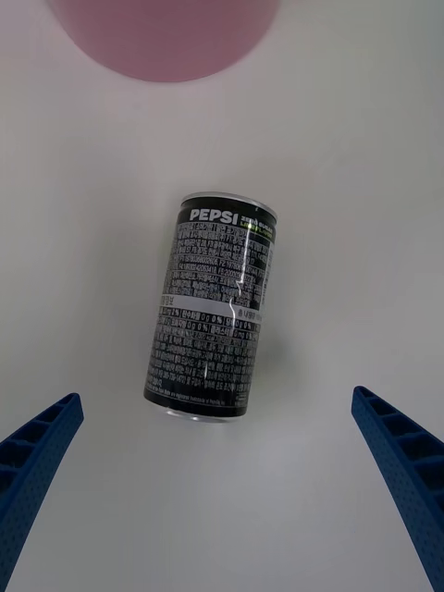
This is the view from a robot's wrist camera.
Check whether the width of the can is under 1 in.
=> No
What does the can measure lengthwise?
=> 4.1 in
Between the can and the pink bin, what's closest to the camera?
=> The can
